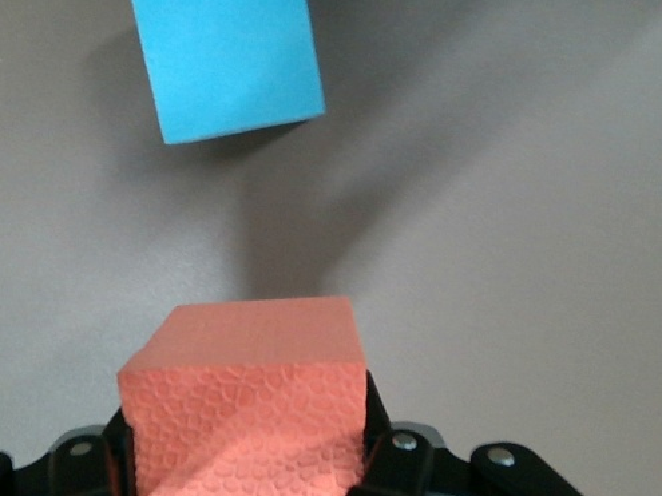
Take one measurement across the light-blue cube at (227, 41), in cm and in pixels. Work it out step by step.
Real size ≈ 5.7 cm
Opposite edges: (145, 58), (309, 25)
Apparent size = √((309 - 145)² + (58 - 25)²) = 167 px
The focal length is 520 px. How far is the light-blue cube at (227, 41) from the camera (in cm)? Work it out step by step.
Depth = focal length × real size / apparent size = 520 × 5.7 / 167 = 17.7 cm
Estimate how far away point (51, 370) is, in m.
0.254
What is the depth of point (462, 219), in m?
0.249
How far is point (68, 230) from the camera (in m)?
0.244
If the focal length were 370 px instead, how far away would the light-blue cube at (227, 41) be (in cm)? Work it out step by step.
Depth = focal length × real size / apparent size = 370 × 5.7 / 167 = 12.6 cm
